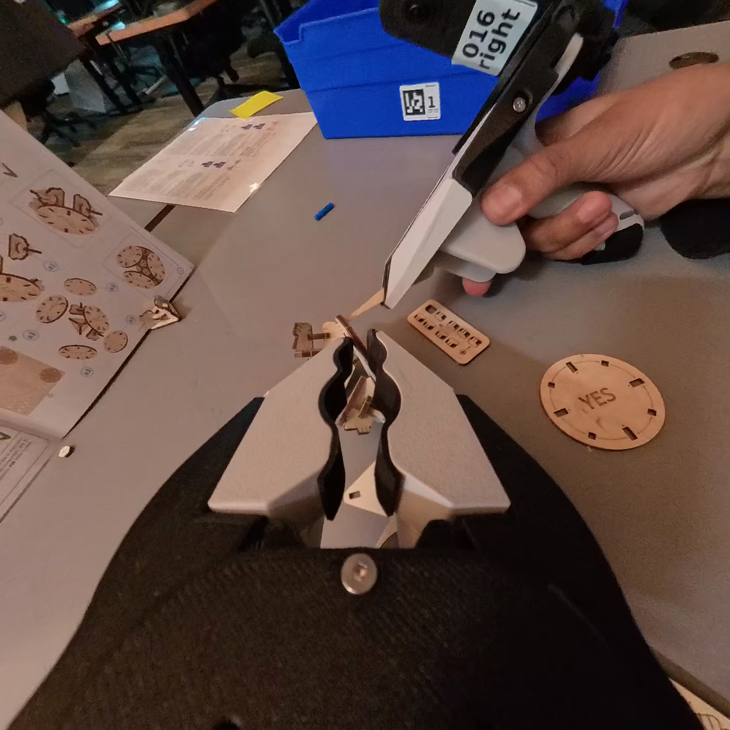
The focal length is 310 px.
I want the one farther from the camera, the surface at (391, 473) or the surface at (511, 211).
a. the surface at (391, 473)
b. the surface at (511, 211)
b
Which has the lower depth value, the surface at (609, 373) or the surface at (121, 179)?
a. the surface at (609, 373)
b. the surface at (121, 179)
a
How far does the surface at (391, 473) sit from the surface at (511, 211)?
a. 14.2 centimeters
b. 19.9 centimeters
a
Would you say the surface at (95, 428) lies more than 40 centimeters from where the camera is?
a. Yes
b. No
b
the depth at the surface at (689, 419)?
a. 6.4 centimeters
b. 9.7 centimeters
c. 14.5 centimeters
c
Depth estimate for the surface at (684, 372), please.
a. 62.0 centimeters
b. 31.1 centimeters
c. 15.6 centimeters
c
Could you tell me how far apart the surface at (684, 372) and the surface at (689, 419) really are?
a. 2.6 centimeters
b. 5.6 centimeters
a
